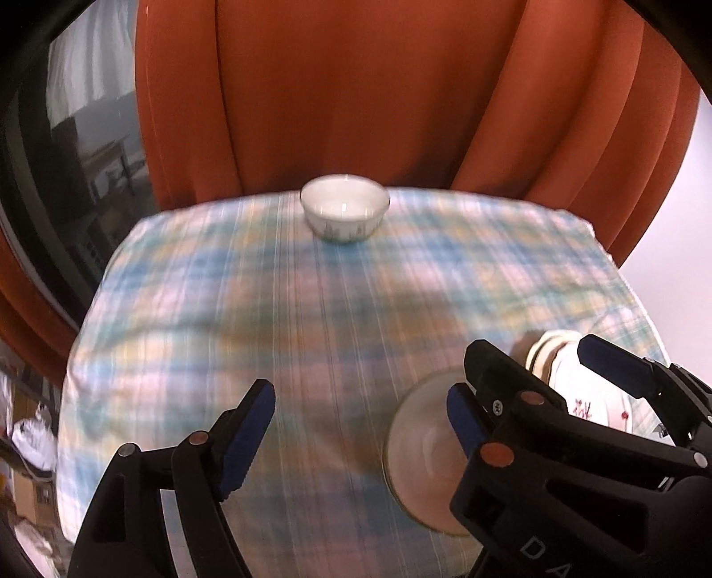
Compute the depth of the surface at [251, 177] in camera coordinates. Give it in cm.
Around 43.1 centimetres
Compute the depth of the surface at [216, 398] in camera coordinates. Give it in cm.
Around 24.3 centimetres
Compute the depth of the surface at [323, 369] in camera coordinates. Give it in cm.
Around 27.8 centimetres
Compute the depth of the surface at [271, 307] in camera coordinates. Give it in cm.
Around 31.8 centimetres
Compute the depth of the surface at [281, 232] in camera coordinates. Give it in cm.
Around 40.0 centimetres
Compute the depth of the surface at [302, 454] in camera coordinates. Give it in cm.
Around 22.4 centimetres
